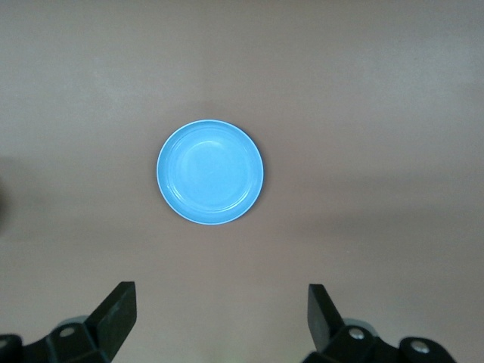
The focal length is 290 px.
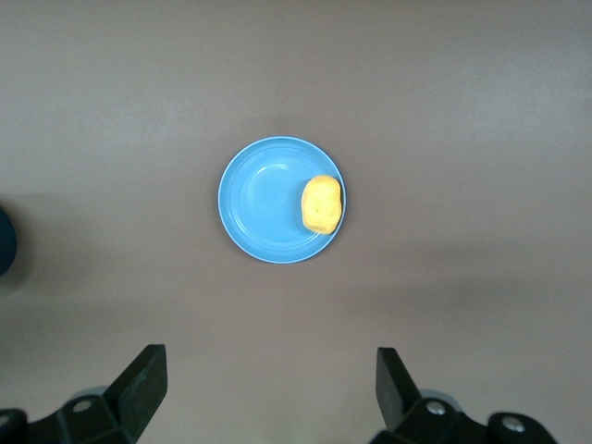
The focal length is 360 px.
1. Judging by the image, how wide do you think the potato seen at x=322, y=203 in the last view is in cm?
Something like 6.1 cm.
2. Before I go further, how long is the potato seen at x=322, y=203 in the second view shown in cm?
About 9.0 cm, I think.
